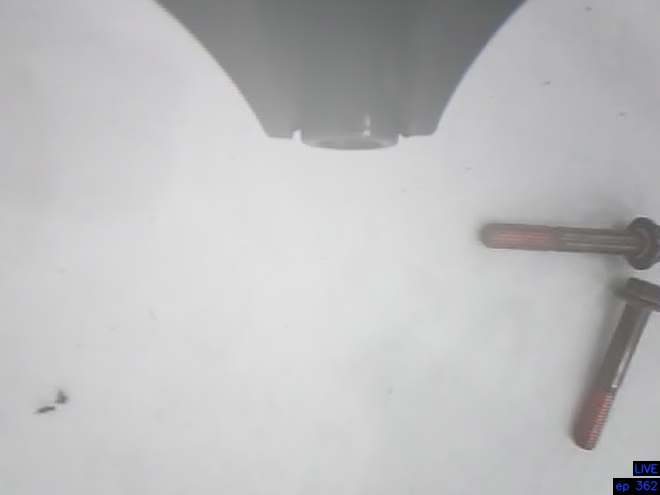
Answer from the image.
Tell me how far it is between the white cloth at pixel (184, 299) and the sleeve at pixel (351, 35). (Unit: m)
0.135 metres
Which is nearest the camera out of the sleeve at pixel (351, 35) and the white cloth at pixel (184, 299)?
the sleeve
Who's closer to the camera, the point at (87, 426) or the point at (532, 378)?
the point at (87, 426)
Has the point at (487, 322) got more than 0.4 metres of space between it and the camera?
no
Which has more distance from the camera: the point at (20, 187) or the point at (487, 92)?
the point at (487, 92)
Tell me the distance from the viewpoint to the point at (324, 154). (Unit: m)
0.222 metres
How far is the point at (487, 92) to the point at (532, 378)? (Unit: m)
0.113 metres
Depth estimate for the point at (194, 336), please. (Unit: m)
0.219 metres
